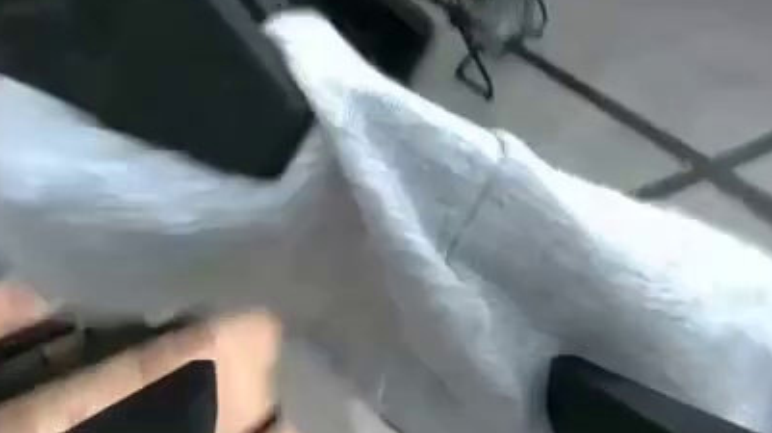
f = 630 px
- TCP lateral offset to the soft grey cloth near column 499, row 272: Right 14 mm.
